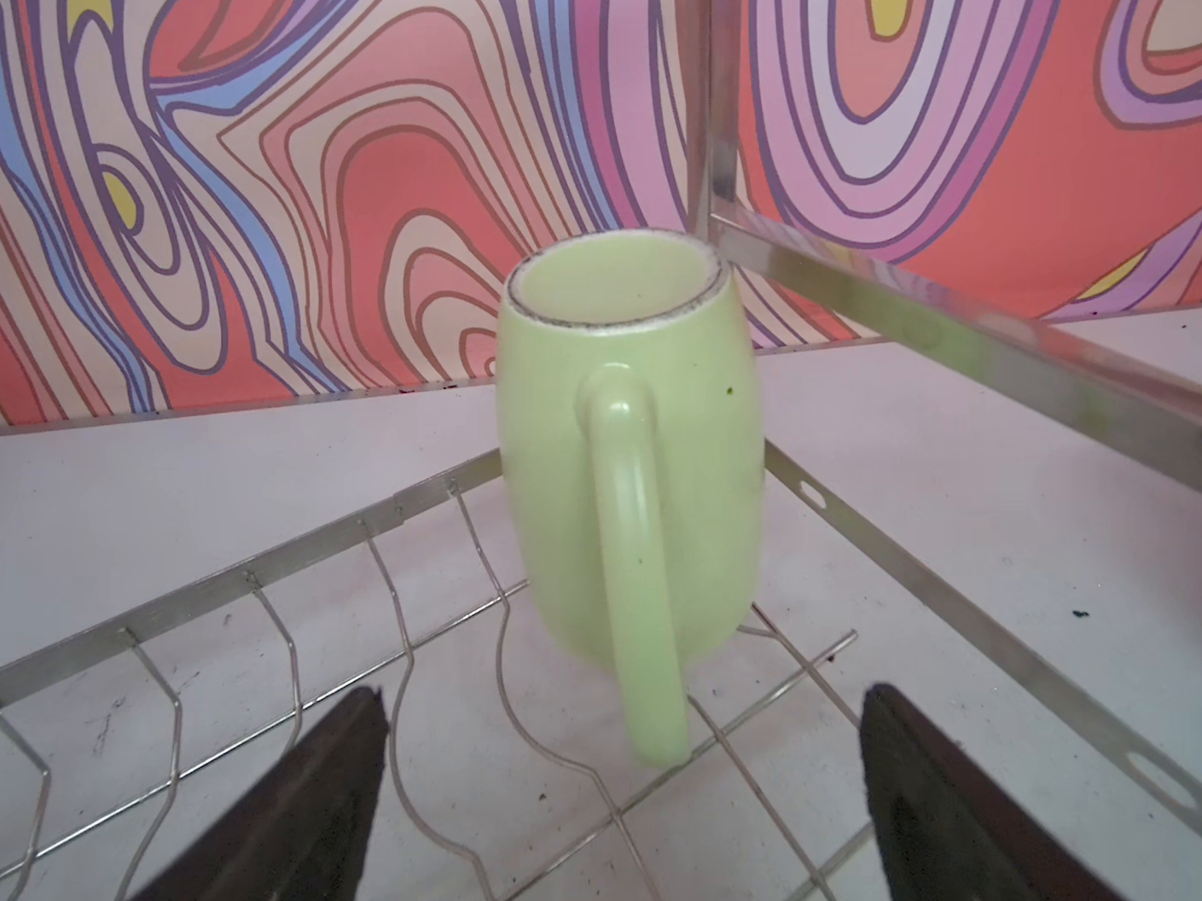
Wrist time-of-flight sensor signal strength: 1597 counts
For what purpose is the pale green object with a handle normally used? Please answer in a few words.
Drinking beverages
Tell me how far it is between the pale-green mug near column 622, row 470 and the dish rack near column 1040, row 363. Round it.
About 3 inches
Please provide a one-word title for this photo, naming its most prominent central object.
Mug
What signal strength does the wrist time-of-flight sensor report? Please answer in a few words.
1597 counts
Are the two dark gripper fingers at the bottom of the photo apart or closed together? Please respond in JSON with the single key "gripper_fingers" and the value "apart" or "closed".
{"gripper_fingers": "apart"}
